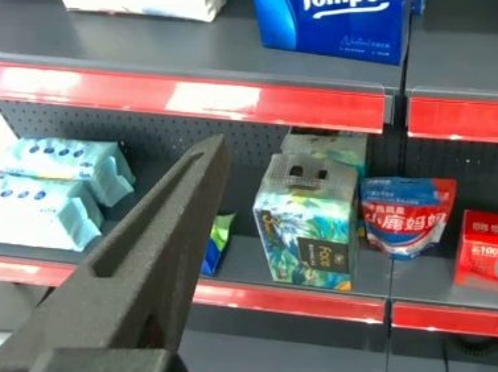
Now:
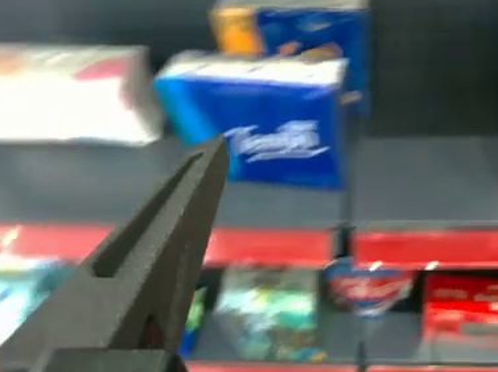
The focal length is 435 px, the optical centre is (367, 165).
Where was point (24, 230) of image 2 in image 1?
[82, 74]
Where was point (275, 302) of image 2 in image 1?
[309, 207]
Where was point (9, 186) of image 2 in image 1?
[71, 42]
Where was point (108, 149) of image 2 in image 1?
[167, 24]
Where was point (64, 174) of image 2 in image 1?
[123, 37]
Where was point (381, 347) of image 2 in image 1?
[408, 286]
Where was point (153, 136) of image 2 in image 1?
[212, 15]
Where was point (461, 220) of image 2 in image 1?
out of view
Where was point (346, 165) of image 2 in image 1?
[404, 38]
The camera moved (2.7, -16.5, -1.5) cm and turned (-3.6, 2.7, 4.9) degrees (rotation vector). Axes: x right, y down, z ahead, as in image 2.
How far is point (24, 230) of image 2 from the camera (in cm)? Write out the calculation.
Same point in image 1: (82, 74)
Lens distortion: too large to triangulate
Depth by eye ≈ 44.9 cm
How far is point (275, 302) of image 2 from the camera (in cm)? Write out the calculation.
Same point in image 1: (309, 207)
Lens distortion: small
Without the rotation = (309, 207) rotated by (3.6, -2.7, -4.9) degrees = (291, 185)
Parallax in y = 185 - 302 = -117 px
Pixels from centre = 185 - 165 = 20 px
Depth = (focal length * move down - pixels from centre * move ahead) / parallax = (435 * (-16.5) - 20 * (-1.5)) / (-117) = (-7177.5 - (-30)) / (-117) = -7147.5 / (-117) = 61.1 cm
